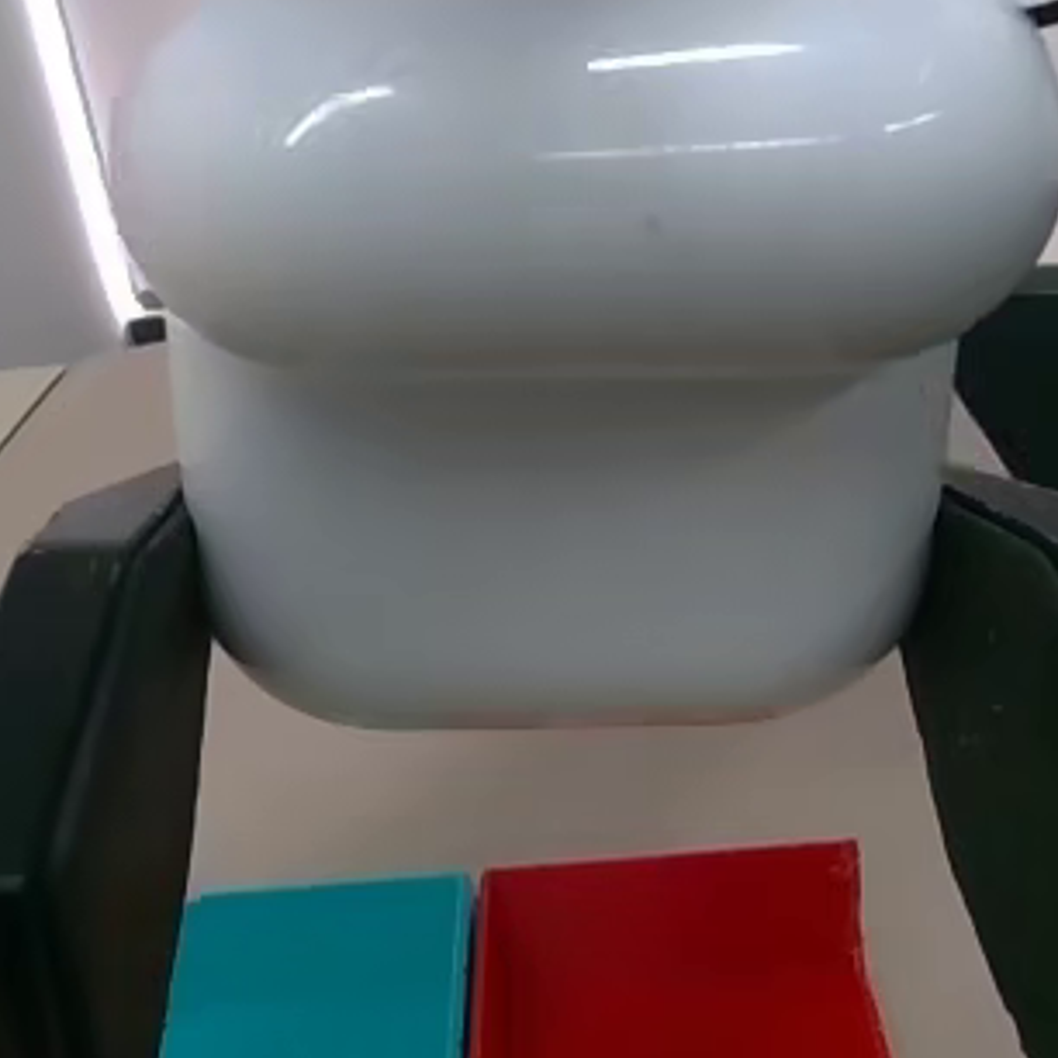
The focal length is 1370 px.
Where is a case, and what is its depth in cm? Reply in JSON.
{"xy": [589, 344], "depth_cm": 7.4}
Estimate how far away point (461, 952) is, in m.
0.252
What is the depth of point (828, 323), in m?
0.073
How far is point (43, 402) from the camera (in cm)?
64.8
